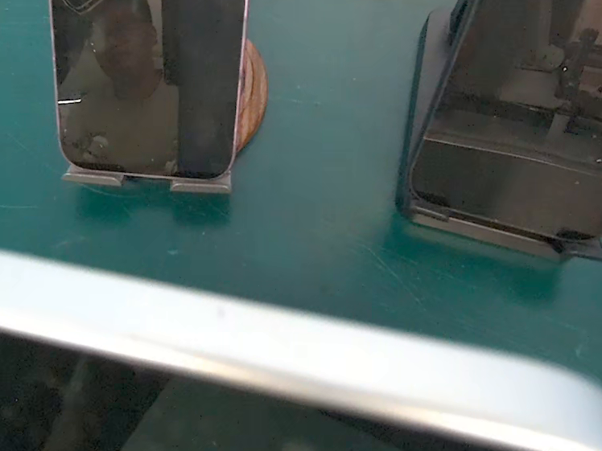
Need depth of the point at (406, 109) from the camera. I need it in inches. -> Roughly 10.7 inches from the viewpoint.
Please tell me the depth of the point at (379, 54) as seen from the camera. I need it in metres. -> The depth is 0.290 metres.
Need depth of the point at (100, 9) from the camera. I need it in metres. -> Looks like 0.175 metres.
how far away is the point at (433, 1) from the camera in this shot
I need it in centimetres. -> 31.6 centimetres or so.
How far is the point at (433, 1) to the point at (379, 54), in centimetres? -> Roughly 5.1 centimetres in a straight line.
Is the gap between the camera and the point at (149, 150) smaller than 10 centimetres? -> No
